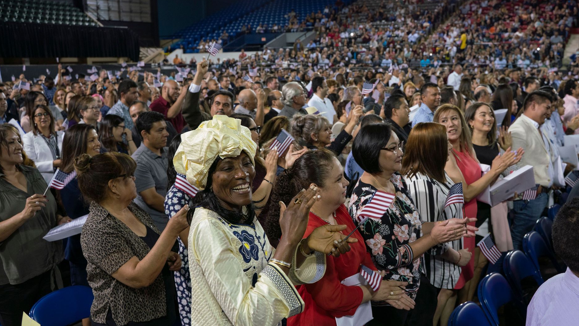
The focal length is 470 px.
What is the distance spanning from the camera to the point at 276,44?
2453 cm

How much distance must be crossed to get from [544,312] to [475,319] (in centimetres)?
56

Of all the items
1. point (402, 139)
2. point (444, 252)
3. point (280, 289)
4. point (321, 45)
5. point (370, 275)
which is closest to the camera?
point (280, 289)

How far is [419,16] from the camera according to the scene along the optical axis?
23.1m

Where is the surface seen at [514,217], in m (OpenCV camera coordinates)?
(2.03, 0.49, 4.23)

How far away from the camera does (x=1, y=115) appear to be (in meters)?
5.92

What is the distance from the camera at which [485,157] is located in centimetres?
393

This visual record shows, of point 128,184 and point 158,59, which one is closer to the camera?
point 128,184

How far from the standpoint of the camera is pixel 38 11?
19292 millimetres

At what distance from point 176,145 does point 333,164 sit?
3.04 feet

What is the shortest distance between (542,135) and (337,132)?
1983mm

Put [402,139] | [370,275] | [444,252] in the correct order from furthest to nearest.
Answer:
[402,139]
[444,252]
[370,275]

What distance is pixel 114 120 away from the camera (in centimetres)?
416

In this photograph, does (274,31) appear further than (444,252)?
Yes

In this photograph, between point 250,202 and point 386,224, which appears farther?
point 386,224

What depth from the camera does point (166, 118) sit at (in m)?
4.98

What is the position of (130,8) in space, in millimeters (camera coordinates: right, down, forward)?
(-8890, -8588, 26349)

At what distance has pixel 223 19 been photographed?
2891 cm

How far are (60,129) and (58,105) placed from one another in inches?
106

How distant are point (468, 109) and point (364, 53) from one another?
15.9 metres

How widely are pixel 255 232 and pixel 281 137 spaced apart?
4.90ft

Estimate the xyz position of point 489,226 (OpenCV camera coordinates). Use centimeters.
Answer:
(150, 47, 353)

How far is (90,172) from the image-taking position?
83.0 inches
